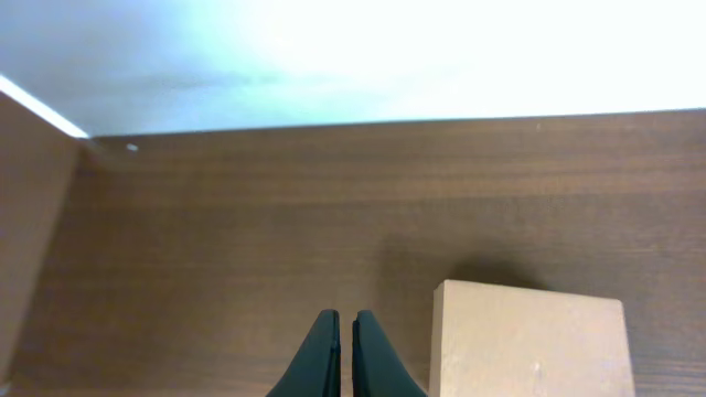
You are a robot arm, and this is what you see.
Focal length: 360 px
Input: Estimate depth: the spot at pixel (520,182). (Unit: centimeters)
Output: 57.6 cm
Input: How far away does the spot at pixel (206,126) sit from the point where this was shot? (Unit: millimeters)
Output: 659 mm
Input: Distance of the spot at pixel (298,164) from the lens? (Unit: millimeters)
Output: 624 mm
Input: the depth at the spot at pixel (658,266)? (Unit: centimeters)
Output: 50.7 cm
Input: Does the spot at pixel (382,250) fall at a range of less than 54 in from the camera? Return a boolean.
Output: true
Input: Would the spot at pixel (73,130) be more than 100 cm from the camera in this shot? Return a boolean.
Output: false
